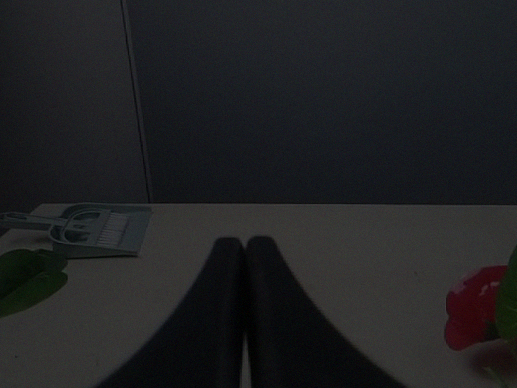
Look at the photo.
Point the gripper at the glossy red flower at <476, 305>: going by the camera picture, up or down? down
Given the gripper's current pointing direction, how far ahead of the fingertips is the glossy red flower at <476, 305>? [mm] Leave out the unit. 216
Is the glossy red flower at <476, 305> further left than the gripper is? no
